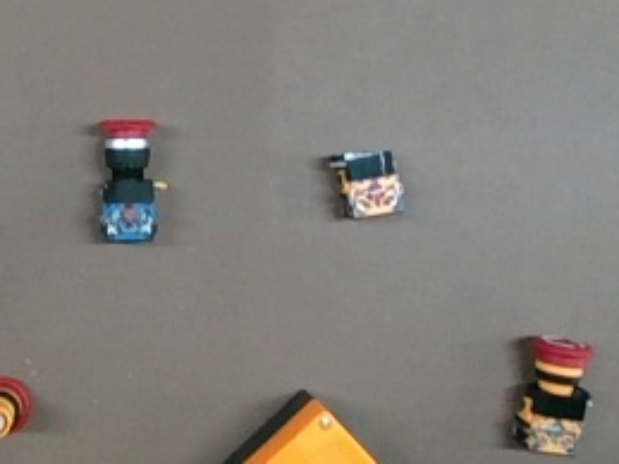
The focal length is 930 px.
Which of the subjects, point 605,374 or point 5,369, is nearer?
point 5,369

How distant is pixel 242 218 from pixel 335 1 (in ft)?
0.516

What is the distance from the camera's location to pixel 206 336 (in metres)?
0.617

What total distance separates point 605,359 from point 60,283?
1.235 ft

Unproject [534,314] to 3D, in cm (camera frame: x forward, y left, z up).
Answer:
(66.6, -14.9, -5.6)

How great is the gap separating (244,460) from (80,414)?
113 mm

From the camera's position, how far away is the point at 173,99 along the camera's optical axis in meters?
0.604

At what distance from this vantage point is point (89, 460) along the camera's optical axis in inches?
23.76

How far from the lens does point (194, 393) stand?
61.7cm

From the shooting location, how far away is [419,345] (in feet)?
2.131

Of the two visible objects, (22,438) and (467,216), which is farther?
(467,216)

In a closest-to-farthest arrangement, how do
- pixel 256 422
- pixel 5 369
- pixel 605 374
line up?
pixel 5 369 < pixel 256 422 < pixel 605 374

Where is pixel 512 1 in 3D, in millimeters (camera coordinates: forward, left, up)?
(652, -133, 156)

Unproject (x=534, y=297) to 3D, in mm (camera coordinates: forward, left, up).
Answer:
(666, -149, -45)

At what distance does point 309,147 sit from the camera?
0.626 metres

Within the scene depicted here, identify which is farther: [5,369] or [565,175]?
[565,175]

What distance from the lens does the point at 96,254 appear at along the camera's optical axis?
1.961 feet

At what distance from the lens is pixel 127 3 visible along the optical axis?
59.4 centimetres

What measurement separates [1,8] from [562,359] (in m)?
0.432

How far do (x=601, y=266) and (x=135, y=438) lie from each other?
0.339 m

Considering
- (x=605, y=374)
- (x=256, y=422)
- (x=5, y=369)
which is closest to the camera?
(x=5, y=369)

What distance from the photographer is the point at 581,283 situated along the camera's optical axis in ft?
2.207

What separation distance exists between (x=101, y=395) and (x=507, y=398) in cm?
27.7
